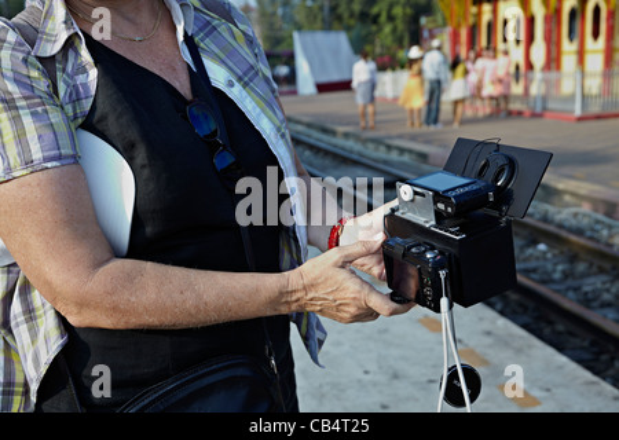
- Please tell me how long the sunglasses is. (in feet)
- 0.4 feet
